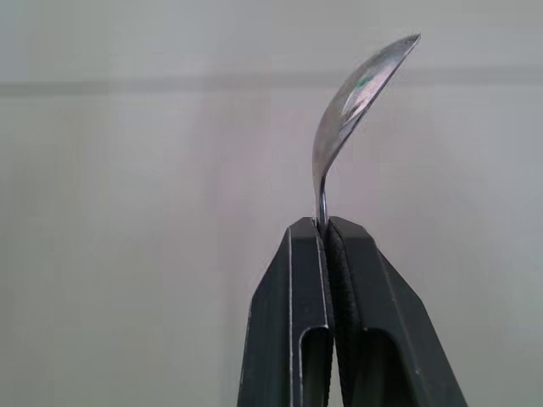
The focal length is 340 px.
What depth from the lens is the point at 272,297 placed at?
0.065 meters

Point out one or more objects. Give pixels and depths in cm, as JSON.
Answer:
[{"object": "metal spoon", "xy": [356, 101], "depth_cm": 8.8}]

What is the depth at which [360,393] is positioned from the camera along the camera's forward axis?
0.063 m

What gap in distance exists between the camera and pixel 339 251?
0.073 metres

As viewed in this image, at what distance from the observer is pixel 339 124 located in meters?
0.089

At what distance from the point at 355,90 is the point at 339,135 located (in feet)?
0.041

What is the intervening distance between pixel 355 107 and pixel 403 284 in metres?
0.047

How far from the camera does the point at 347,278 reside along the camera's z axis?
6.7 cm

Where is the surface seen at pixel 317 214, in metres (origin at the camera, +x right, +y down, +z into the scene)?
(0.015, 0.003, 0.099)

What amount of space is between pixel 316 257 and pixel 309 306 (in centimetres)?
1.3

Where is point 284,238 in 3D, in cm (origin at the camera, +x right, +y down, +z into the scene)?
(0.4, 0.8, 8.0)

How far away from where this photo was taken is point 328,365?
0.060m

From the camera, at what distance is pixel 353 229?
79mm

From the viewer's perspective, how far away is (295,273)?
67mm
